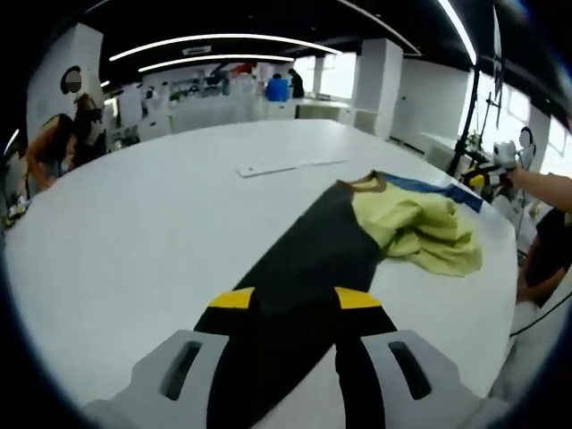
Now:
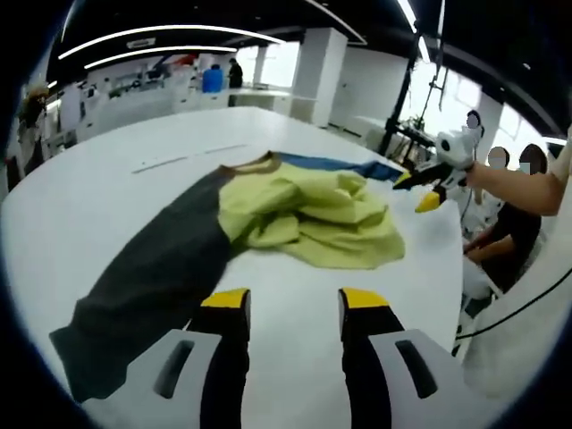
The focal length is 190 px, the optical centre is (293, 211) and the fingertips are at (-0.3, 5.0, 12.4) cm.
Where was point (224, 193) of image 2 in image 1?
[356, 208]
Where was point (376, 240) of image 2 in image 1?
[467, 254]
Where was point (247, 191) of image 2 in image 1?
[375, 208]
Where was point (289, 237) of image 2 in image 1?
[414, 249]
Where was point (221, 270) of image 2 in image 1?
[371, 274]
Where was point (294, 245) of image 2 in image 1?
[416, 255]
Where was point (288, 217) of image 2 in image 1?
[411, 233]
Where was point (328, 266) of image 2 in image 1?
[439, 274]
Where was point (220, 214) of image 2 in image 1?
[365, 227]
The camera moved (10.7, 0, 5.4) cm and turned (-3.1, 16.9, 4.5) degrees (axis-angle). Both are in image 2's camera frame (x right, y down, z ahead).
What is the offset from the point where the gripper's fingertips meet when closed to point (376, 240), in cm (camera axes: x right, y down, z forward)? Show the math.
Match in image 1: (467, 254)
Lens distortion: too large to triangulate
Estimated depth ≈ 22.1 cm
Right of the camera ≈ 10.5 cm
Down from the camera ≈ 3.7 cm
From the fingertips = (right, down, depth) − fingertips = (10.5, 3.7, 22.1) − (-0.3, 5.0, 12.4) = (10.8, -1.3, 9.7) cm
If I closed now, would that point be between the fingertips? no
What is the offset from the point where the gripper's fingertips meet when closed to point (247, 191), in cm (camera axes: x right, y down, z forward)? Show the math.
Match in image 1: (375, 208)
Lens distortion: too large to triangulate
Estimated depth ≈ 25.4 cm
Right of the camera ≈ -6.4 cm
Down from the camera ≈ -2.8 cm
From the fingertips = (right, down, depth) − fingertips = (-6.4, -2.8, 25.4) − (-0.3, 5.0, 12.4) = (-6.1, -7.8, 13.0) cm
If I closed now, would that point be between the fingertips? no
